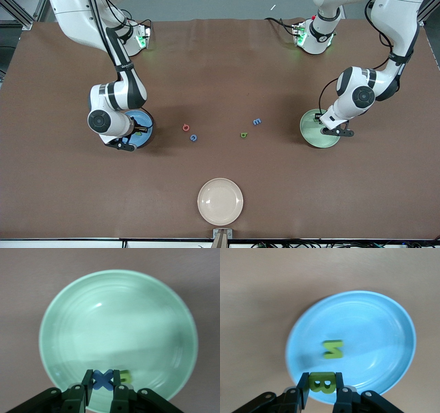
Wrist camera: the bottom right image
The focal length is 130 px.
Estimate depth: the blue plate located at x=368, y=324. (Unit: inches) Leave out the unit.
8.2

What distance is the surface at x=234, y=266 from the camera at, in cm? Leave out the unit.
16.5

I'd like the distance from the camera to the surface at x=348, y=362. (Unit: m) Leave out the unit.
0.229

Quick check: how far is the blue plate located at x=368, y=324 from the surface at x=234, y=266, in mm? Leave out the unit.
197

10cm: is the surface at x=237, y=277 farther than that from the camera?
Yes

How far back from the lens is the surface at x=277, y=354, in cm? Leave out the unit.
21.5

